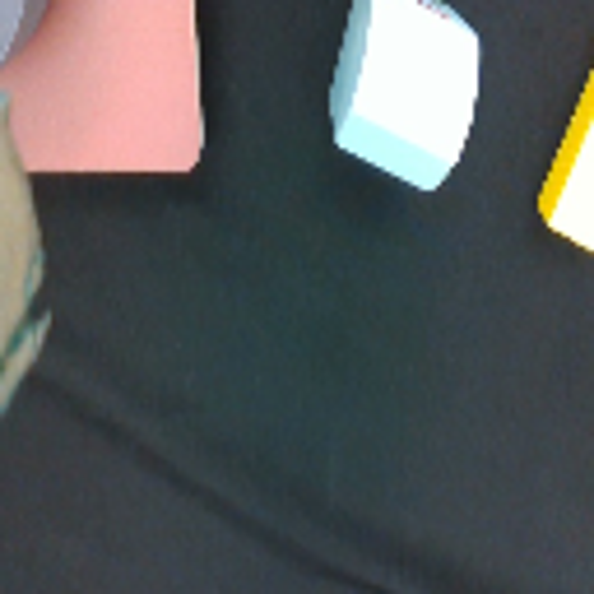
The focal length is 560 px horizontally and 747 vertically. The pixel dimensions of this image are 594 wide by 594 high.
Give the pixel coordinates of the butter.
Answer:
(573,164)

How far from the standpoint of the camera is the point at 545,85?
29.7 centimetres

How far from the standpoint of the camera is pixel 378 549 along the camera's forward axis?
0.396 m

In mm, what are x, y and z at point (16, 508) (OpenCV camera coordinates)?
(-190, 105, 387)

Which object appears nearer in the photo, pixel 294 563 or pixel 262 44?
pixel 262 44

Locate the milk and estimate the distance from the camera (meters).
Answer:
(406, 95), 0.234 meters

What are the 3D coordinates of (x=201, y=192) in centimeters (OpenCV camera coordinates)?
(-5.3, -4.6, 31.6)

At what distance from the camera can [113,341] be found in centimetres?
34.6

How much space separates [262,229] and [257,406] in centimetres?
8.9

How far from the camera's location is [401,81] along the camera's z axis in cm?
23.3

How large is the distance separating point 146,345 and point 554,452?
265mm

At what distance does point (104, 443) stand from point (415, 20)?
270 mm

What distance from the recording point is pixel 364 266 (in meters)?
0.329

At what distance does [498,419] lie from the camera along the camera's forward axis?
0.362 metres

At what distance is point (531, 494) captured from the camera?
380 mm

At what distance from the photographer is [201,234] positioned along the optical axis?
324 millimetres

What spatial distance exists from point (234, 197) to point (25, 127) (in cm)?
11.0
